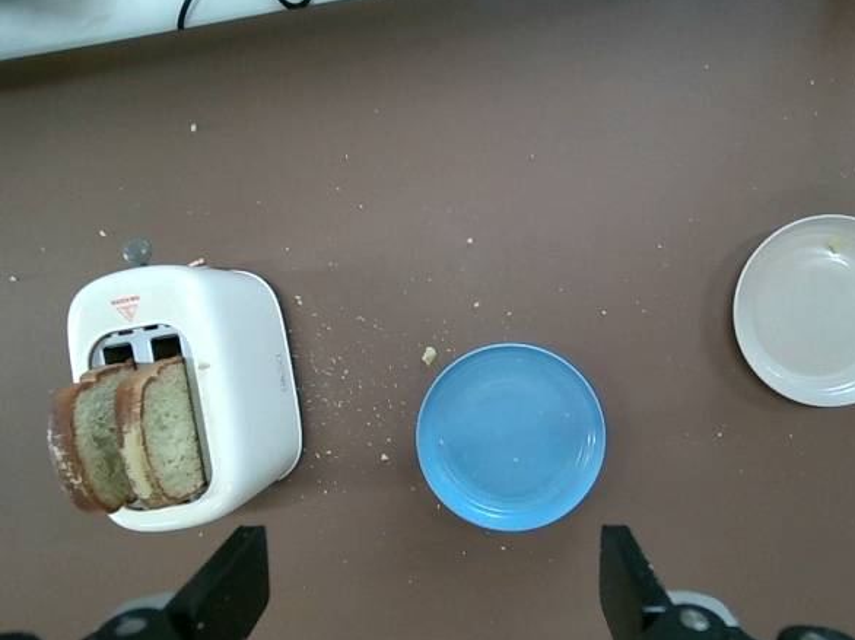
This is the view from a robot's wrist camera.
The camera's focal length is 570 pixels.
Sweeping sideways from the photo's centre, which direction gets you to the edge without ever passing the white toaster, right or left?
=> Right.
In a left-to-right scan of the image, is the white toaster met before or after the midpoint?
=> Before.
